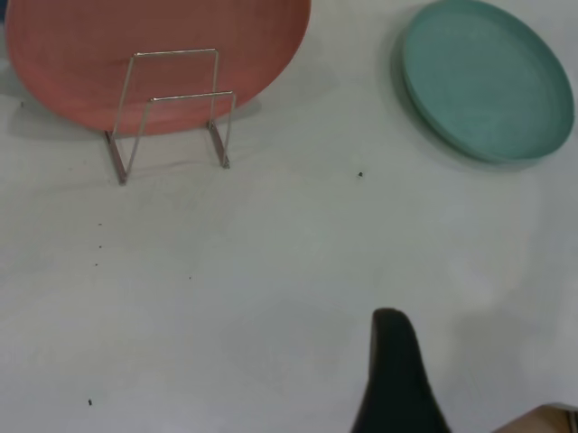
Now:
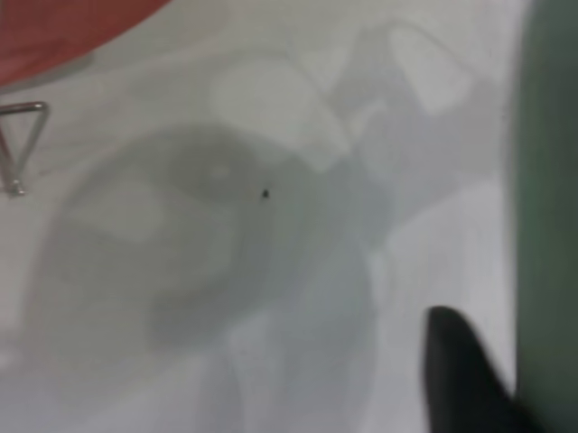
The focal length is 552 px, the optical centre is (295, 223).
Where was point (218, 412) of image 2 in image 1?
[332, 294]
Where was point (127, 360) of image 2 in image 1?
[280, 255]
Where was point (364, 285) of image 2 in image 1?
[438, 239]
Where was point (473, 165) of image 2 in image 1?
[538, 169]
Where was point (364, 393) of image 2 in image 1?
[440, 307]
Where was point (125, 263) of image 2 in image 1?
[278, 207]
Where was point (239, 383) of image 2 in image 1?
[346, 281]
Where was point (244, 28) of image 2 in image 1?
[347, 90]
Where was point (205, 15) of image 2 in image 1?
[323, 85]
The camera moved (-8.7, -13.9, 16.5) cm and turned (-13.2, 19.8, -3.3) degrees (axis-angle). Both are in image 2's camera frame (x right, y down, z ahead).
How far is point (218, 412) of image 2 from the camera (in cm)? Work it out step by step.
In image 1: (332, 294)
Lens distortion: small
Without the rotation = (332, 294) rotated by (13.2, -19.8, 3.3) degrees = (136, 162)
Parallax in y = 162 − 412 = -250 px
Pixels from centre = 162 − 223 = -61 px
Depth = (focal length × move down − pixels from centre × move ahead) ÷ parallax = (552 × (-13.9) − (-61) × 16.5) ÷ (-250) = (-7672.8 − (-1006.5)) ÷ (-250) = -6666.3 ÷ (-250) = 26.7 cm
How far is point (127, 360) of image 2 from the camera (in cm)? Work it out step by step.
In image 1: (280, 255)
Lens distortion: small
Without the rotation = (280, 255) rotated by (13.2, -19.8, 3.3) degrees = (79, 116)
Parallax in y = 116 − 360 = -244 px
Pixels from centre = 116 − 223 = -107 px
Depth = (focal length × move down − pixels from centre × move ahead) ÷ parallax = (552 × (-13.9) − (-107) × 16.5) ÷ (-244) = (-7672.8 − (-1765.5)) ÷ (-244) = -5907.3 ÷ (-244) = 24.2 cm
